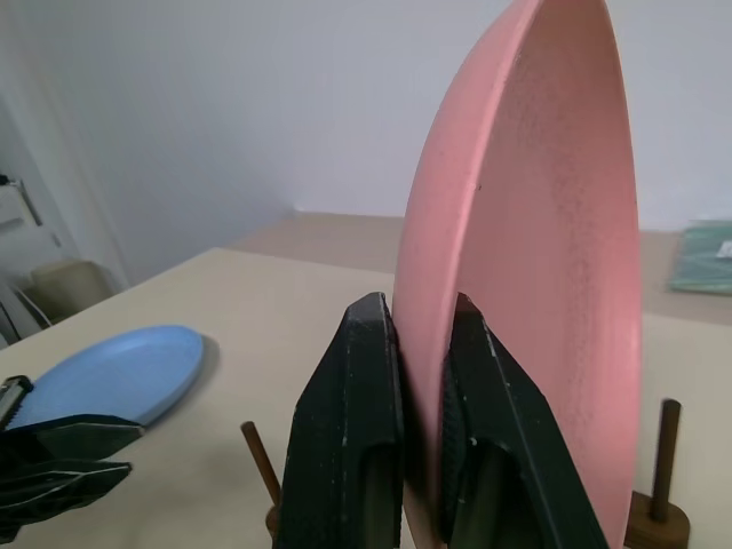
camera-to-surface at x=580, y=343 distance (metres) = 0.194
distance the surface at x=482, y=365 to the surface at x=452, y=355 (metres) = 0.005
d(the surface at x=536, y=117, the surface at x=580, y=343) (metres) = 0.103
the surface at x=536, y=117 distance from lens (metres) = 0.143
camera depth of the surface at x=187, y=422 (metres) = 0.397
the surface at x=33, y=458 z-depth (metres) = 0.225
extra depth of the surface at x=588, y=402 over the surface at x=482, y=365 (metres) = 0.126
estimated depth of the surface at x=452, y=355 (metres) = 0.068
